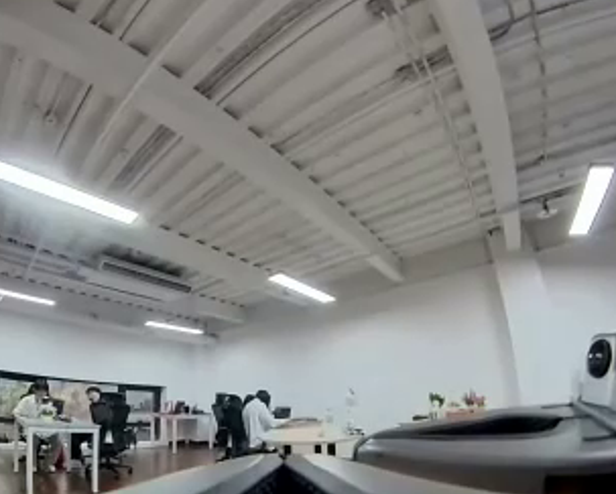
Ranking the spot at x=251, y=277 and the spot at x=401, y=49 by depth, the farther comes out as the spot at x=251, y=277.
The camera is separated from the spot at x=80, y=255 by 3.20 m.
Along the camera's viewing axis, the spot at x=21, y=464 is 1.99 m out.
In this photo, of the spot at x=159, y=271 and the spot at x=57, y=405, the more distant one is the spot at x=159, y=271.
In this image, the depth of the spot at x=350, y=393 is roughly 2.26 m.
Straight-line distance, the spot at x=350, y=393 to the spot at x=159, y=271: 2.95 m.
